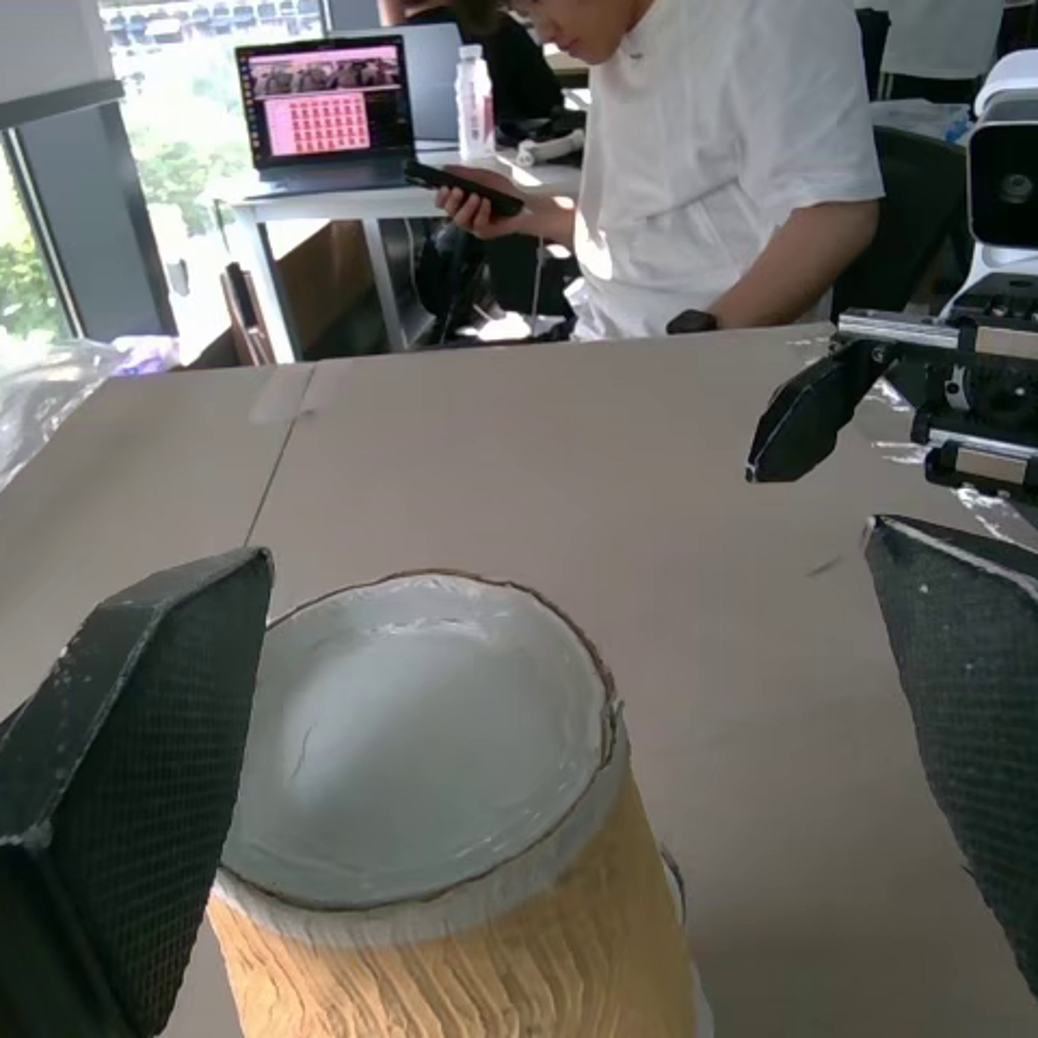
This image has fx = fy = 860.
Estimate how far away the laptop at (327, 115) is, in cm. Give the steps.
True span ≈ 27.1 cm
Edge pixels: (249, 123), (408, 108)
Span in pixels = √((408 - 249)² + (123 - 108)²) = 160 px
Depth = focal length · true span / span in pixels = 860 · 27.1 / 160 = 145.7 cm
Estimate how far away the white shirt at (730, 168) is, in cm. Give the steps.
True span ≈ 33.8 cm
Edge pixels: (584, 168), (876, 168)
Span in pixels = 876 - 584 = 292 px
Depth = focal length · true span / span in pixels = 860 · 33.8 / 292 = 99.5 cm
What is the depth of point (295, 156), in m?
1.461
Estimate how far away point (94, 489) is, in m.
0.489
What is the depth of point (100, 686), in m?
0.065
